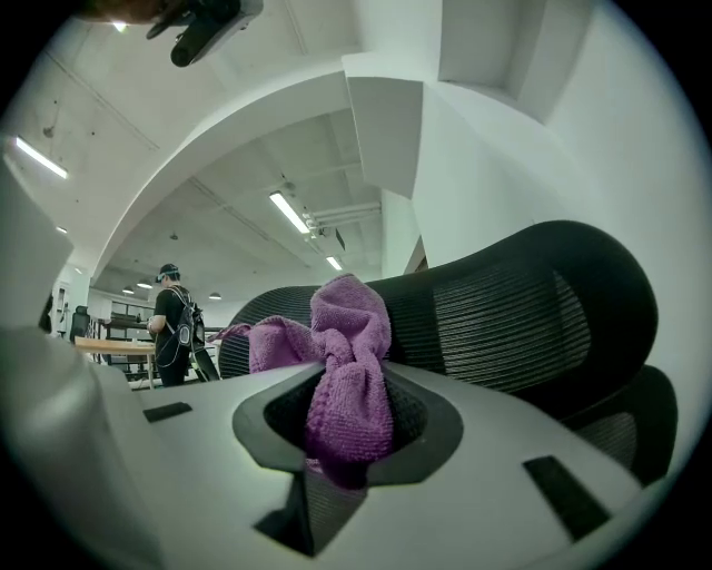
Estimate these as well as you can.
Which one's nearer, pixel <475, 156> or pixel <278, 138>?
A: pixel <475, 156>
B: pixel <278, 138>
Answer: A
Can you tell how far pixel <312, 236> is from the camera?
A: 10.9 feet
B: 6.1 feet
C: 19.5 feet
D: 3.4 feet
Answer: A
Where along the depth axis is pixel <275, 164>, counting from the camera?
A: 6.5 feet
B: 11.5 feet
Answer: A
For this image, determine the depth of pixel <339, 237>.
A: 12.2 feet
B: 8.4 feet
C: 17.7 feet
Answer: A
